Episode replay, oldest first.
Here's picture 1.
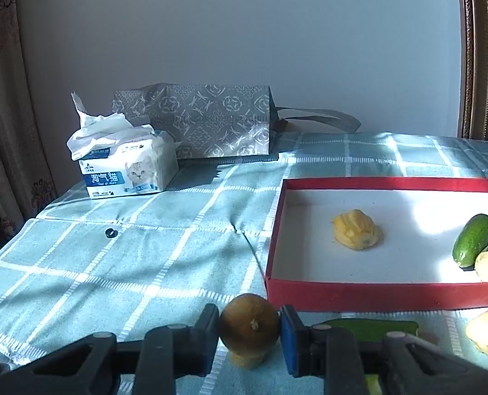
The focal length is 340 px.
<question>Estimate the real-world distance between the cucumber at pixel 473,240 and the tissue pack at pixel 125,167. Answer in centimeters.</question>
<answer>44.2 cm</answer>
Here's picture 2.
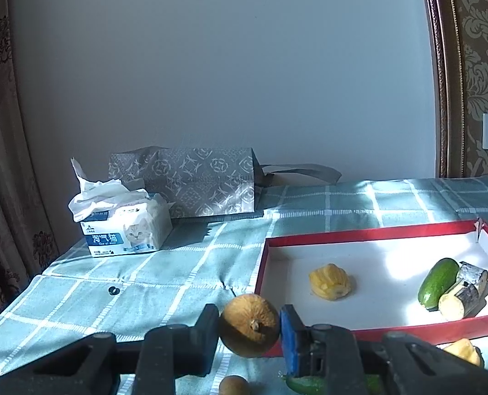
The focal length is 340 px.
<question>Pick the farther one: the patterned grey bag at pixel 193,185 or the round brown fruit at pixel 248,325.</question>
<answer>The patterned grey bag</answer>
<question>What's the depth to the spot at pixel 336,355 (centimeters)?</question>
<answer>7.9 cm</answer>
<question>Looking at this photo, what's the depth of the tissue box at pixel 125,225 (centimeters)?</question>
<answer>51.2 cm</answer>
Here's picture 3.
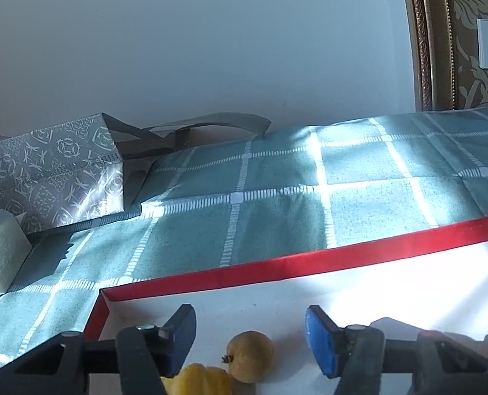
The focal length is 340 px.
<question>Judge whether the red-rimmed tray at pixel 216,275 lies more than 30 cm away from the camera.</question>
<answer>No</answer>
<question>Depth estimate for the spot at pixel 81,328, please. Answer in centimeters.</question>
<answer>24.1 cm</answer>
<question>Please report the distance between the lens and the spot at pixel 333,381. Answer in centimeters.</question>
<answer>16.2 cm</answer>
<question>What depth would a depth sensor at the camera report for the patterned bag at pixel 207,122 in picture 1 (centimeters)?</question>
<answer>56.3 cm</answer>
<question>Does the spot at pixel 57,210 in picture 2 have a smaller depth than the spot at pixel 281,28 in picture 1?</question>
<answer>No</answer>
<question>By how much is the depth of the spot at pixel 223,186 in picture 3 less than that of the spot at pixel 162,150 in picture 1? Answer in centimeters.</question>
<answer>11.8 cm</answer>
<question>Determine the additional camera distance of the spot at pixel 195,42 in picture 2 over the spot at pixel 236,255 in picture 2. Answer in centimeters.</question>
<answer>33.9 cm</answer>
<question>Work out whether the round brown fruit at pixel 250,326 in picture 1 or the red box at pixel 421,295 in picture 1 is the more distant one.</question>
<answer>The red box</answer>
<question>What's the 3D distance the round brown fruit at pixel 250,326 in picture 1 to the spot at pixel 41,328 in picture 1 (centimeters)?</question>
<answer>24.5 cm</answer>
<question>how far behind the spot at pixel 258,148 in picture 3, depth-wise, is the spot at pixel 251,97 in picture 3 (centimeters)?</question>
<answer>16.3 cm</answer>
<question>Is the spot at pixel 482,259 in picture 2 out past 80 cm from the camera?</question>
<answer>No</answer>
